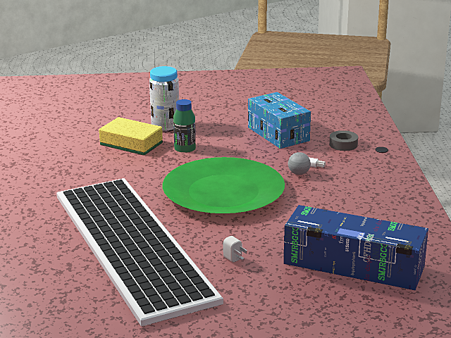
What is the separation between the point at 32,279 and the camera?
1.466 m

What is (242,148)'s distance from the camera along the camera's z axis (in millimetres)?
1889

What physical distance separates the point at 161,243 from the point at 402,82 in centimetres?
200.0

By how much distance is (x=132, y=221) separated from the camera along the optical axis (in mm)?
1597

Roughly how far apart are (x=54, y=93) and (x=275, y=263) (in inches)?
34.35

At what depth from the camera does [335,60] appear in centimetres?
279.2

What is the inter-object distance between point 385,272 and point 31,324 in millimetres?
535

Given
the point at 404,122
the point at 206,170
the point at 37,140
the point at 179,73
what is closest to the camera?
the point at 206,170

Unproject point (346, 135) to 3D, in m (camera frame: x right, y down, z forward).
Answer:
(0.245, -0.068, 1.910)

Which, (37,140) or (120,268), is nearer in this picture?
(120,268)

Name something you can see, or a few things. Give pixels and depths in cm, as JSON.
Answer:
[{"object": "box", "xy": [356, 246], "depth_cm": 143.8}, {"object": "bottle", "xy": [184, 127], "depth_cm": 185.0}]

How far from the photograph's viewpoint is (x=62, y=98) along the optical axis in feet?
7.007

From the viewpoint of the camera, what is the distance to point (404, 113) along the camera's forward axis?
3396mm

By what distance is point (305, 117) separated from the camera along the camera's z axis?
1.889 metres

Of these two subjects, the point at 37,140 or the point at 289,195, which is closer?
the point at 289,195

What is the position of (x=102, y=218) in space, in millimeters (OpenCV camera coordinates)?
(-209, 85, 1602)

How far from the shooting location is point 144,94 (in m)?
2.156

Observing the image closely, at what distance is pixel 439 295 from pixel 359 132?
1.980 ft
